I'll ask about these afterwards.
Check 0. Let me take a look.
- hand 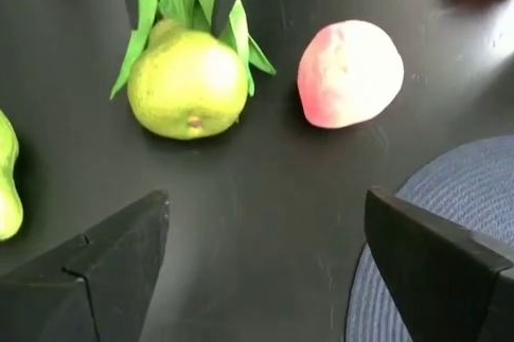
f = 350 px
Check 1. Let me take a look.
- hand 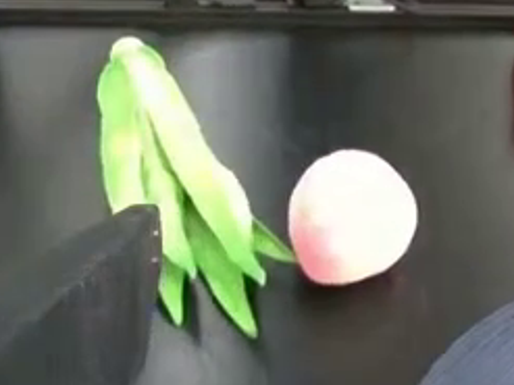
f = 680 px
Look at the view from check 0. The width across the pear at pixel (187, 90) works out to 7.6 cm.
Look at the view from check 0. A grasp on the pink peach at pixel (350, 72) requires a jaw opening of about 7.7 cm.
